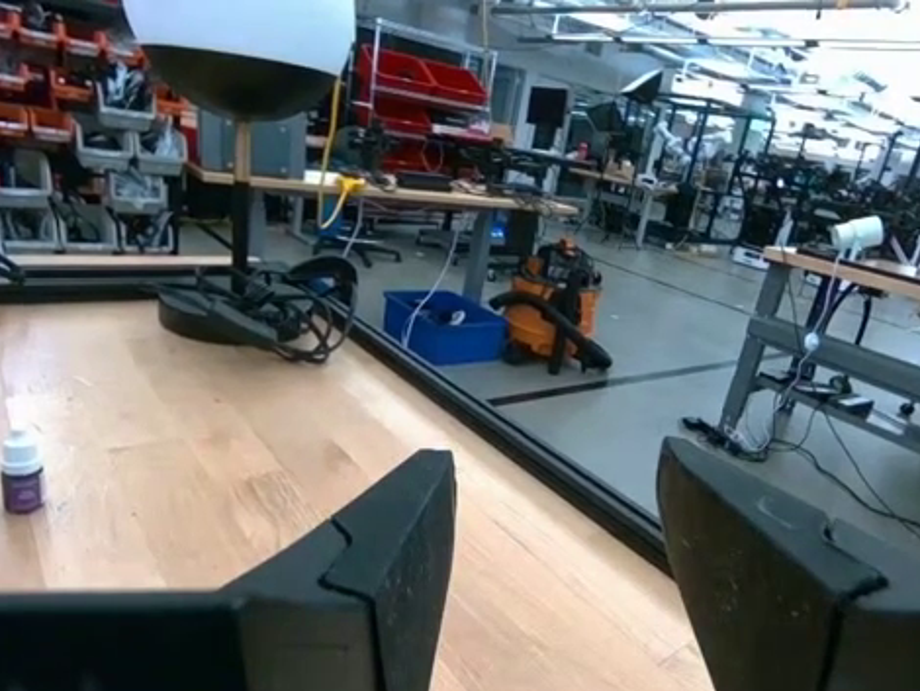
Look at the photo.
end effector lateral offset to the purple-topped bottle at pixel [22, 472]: Left by 25.9 cm.
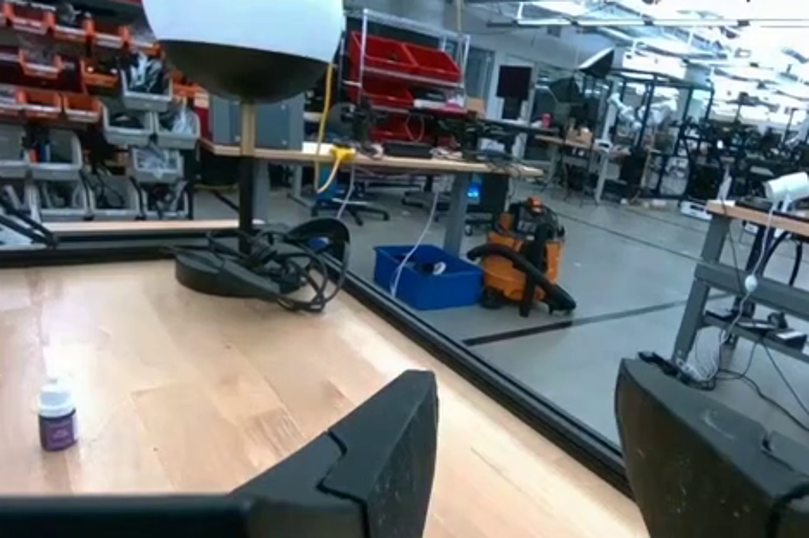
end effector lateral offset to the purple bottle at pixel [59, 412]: Left by 26.0 cm.
